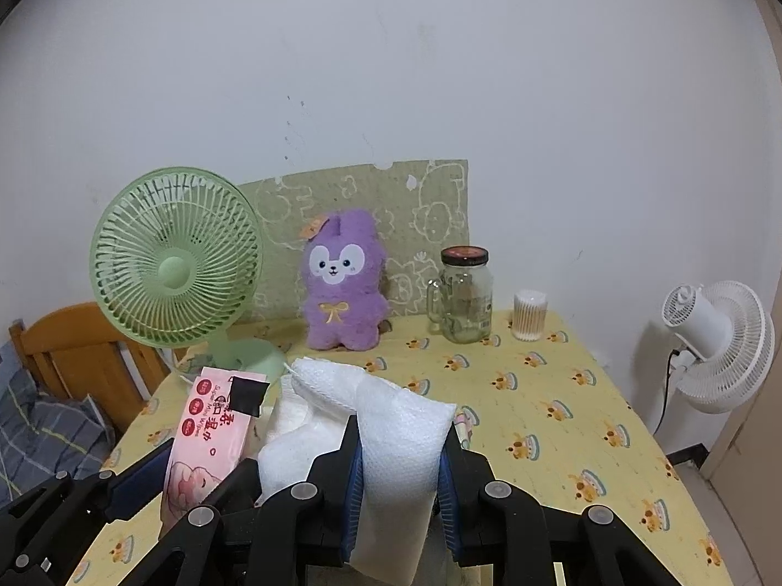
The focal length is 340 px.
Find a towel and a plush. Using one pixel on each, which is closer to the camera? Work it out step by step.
Towel: at (396, 448), depth ~ 9.9 cm
Plush: at (344, 288), depth ~ 49.7 cm
Compare the depths: 9.9 < 49.7
Closer: towel
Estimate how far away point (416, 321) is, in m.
0.601
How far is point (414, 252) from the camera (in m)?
0.575
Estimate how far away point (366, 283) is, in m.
0.506
